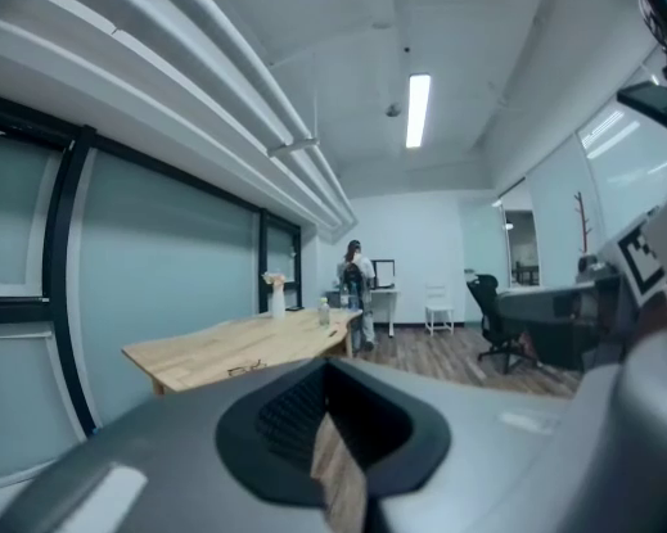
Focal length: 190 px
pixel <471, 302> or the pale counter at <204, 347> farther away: pixel <471, 302>
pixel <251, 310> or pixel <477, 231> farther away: pixel <477, 231>
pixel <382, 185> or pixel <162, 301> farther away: pixel <382, 185>
